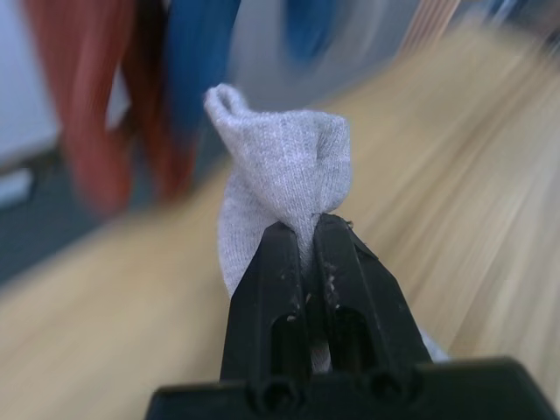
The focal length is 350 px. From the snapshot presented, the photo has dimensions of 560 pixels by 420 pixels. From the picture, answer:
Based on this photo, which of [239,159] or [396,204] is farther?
[396,204]

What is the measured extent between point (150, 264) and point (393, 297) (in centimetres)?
15.0

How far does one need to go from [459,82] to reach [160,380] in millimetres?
372

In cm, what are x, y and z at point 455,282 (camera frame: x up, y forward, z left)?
(-4.6, 21.4, -10.9)

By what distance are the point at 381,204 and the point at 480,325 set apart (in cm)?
9.5

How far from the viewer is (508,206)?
0.26 m

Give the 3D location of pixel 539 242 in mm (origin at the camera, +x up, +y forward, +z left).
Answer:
(-24, 244, -184)

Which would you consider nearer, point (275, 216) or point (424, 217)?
point (275, 216)

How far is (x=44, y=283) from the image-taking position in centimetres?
16.8

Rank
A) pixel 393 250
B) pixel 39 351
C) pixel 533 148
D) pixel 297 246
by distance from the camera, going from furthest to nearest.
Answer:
pixel 533 148 → pixel 393 250 → pixel 39 351 → pixel 297 246

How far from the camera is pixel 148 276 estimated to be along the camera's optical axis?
0.18m

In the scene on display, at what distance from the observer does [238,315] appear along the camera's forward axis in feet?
0.22

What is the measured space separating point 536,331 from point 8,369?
10.80 inches

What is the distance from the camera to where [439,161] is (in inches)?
10.83

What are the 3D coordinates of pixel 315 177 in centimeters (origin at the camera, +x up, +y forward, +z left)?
(0.8, 8.9, -0.9)

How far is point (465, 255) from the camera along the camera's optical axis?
227 mm

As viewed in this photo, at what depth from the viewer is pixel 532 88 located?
36.9cm

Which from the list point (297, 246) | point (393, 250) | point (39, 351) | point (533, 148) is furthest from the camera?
point (533, 148)

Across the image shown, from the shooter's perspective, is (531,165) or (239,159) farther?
(531,165)

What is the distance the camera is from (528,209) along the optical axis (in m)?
0.26

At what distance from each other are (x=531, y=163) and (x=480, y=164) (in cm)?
5.3

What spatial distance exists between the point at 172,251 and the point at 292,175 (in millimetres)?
127

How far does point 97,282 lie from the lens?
0.568 feet
